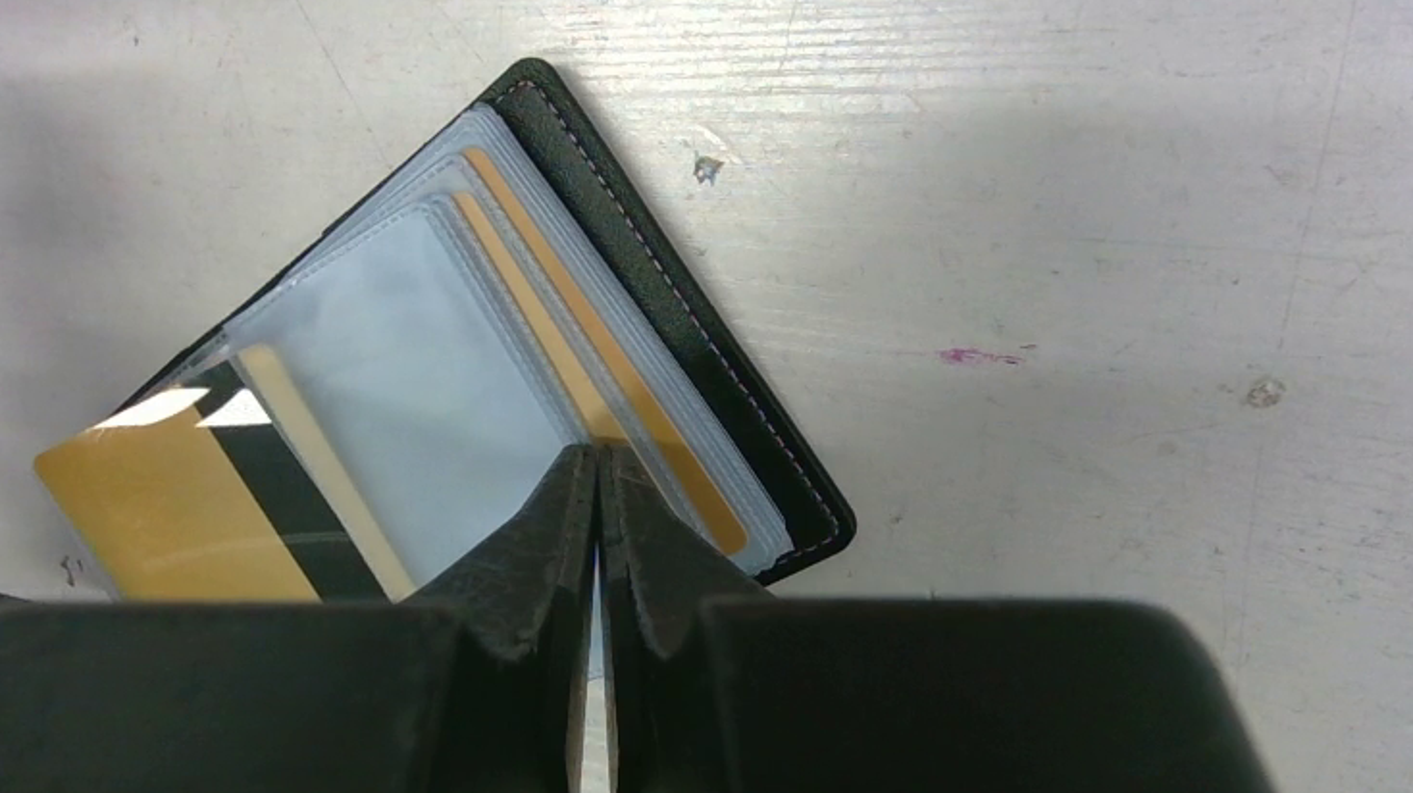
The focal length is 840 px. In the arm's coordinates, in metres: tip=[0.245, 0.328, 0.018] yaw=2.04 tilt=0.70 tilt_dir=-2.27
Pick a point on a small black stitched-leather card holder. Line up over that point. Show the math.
Small black stitched-leather card holder: at (486, 330)
Where the gripper would land: (620, 435)
Error right in the image ≈ -0.022 m
Error up in the image ≈ 0.023 m
Image right, in the arm's axes = (cos(yaw), sin(yaw)) = (cos(2.04), sin(2.04)) = (-0.452, 0.892)
Image up, in the arm's axes = (-sin(yaw), cos(yaw)) = (-0.892, -0.452)
Move = error right × image right + error up × image up = -0.022 × (-0.452, 0.892) + 0.023 × (-0.892, -0.452) = (-0.011, -0.030) m
Goal = tip + move = (0.245, 0.328) + (-0.011, -0.030) = (0.234, 0.298) m
Length of the move = √((-0.011)² + (-0.030)²) = 0.032 m
Lined up already (within 0.02 m)? 0.032 ≥ 0.02, so no
